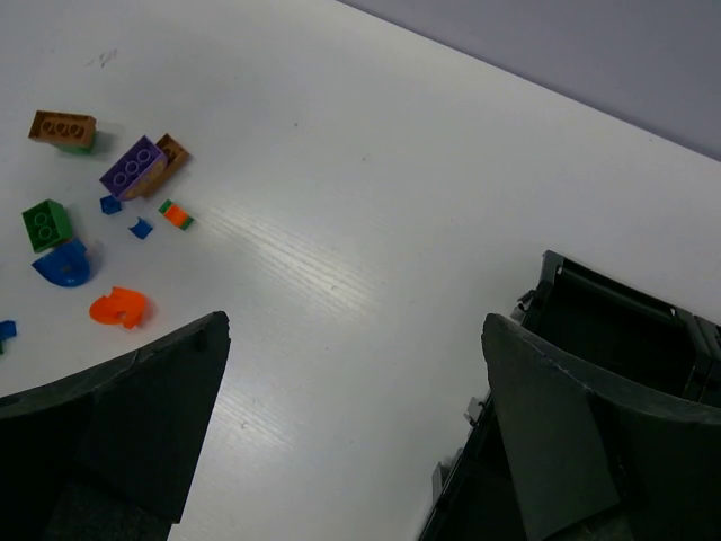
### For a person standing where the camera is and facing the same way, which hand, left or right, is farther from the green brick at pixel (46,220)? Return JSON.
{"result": "right"}

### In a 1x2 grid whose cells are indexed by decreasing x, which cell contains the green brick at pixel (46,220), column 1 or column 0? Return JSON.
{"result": "column 1"}

